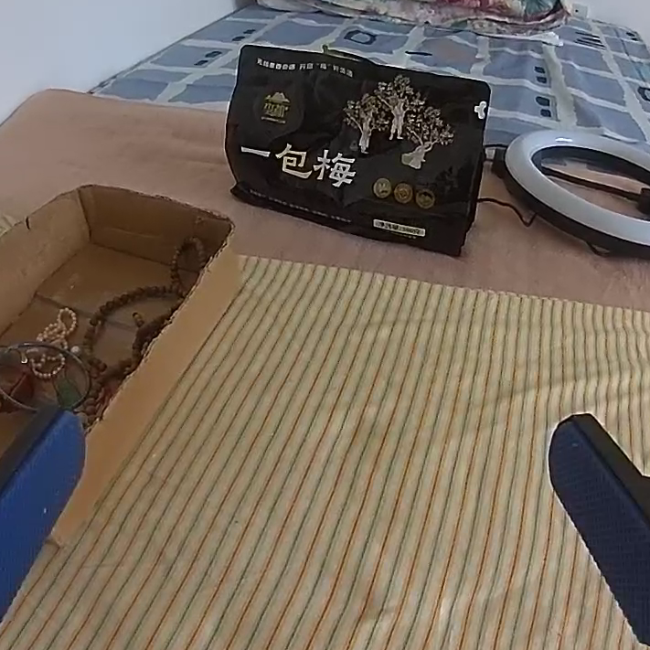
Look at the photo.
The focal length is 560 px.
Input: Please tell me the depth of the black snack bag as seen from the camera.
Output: That's 19.0 inches.
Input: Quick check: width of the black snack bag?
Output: It measures about 6.1 inches.
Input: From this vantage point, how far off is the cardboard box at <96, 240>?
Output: Approximately 18.8 inches.
